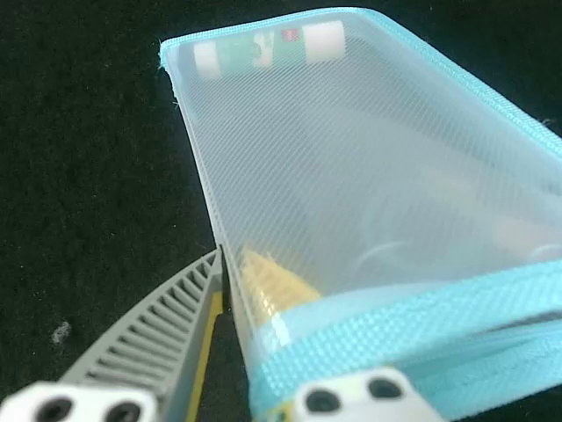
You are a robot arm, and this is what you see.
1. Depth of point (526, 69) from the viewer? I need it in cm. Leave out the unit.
22.8
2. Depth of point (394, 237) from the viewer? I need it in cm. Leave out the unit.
14.7
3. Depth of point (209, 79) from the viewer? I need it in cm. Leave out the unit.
18.7
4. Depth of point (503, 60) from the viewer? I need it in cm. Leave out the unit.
22.8
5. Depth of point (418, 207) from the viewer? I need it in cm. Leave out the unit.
15.4
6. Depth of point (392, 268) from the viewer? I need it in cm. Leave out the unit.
13.7
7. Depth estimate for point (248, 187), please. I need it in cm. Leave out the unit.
15.9
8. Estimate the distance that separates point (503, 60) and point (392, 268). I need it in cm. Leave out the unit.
16.6
